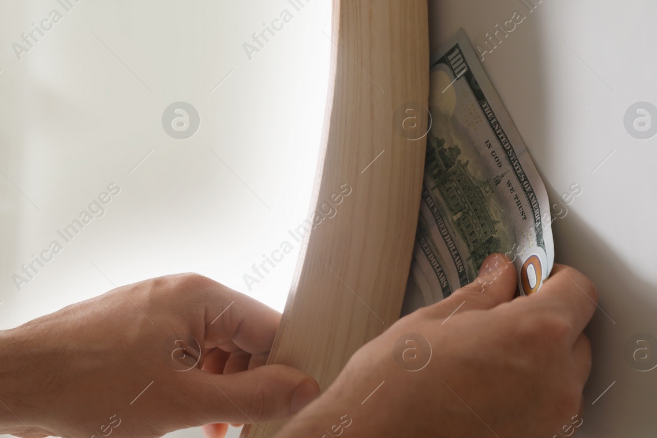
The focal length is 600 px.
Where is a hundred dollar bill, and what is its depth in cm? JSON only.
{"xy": [475, 187], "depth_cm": 31.1}
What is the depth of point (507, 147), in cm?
29.4
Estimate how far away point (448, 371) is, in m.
0.225
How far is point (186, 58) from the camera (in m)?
0.392
